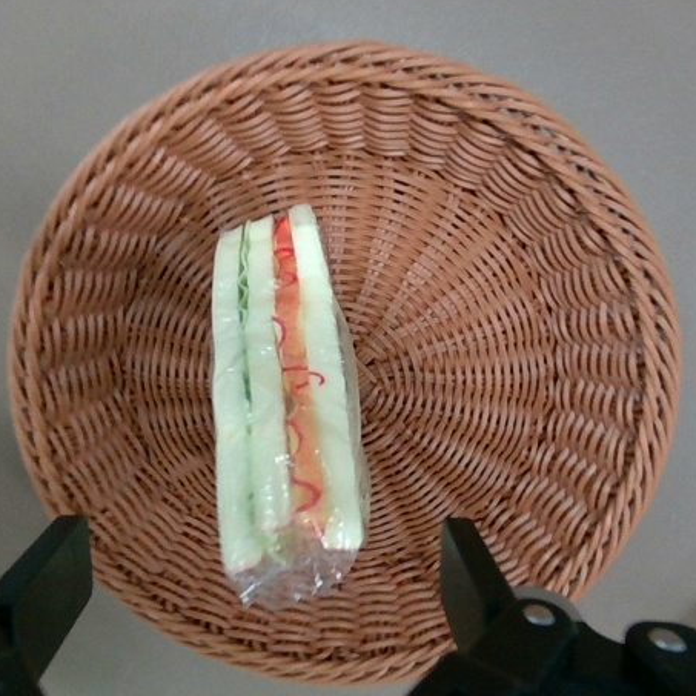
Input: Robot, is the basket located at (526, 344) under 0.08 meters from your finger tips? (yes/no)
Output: no
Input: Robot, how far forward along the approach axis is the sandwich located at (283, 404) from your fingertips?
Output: 54 millimeters
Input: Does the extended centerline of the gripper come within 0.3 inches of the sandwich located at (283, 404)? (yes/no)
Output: no
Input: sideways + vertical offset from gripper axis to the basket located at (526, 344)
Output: right by 117 millimeters, up by 26 millimeters
